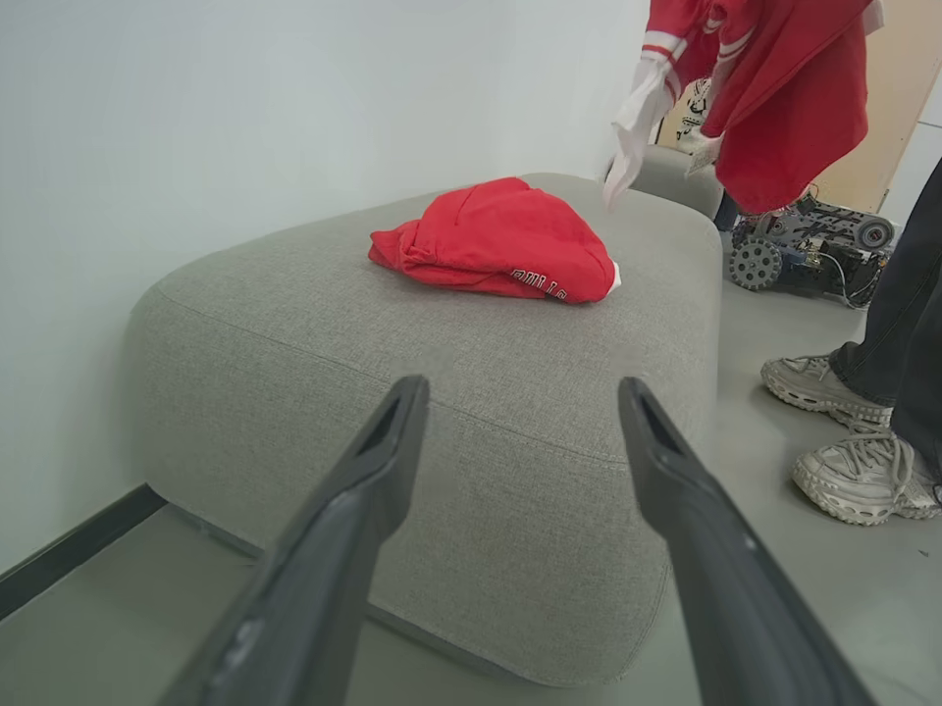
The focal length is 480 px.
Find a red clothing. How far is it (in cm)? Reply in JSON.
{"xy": [500, 241], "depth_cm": 43.9}
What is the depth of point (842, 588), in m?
0.669
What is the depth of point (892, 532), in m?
0.773
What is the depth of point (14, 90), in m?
0.334
